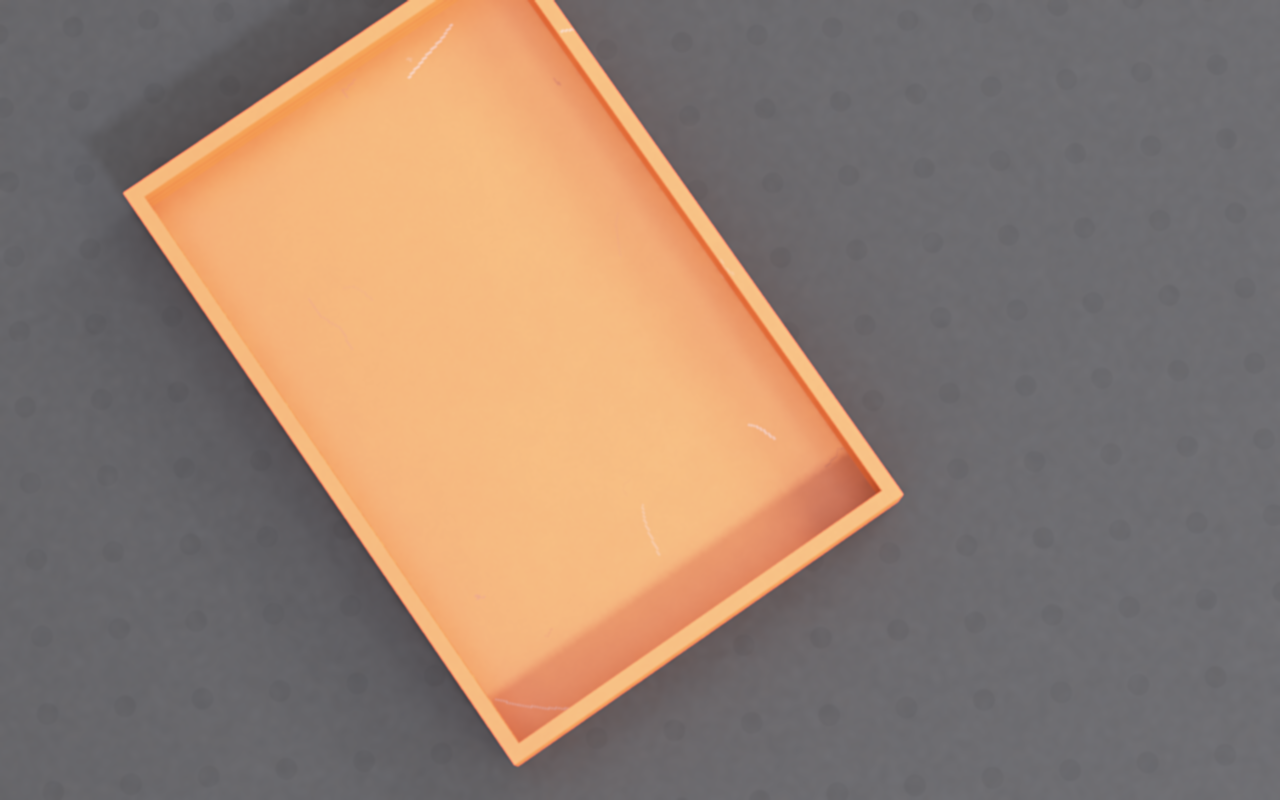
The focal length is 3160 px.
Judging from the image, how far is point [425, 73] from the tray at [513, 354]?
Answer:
roughly 1.8 in
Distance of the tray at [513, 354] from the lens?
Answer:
The depth is 18.8 in.
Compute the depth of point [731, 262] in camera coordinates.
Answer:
It's 18.5 in away.
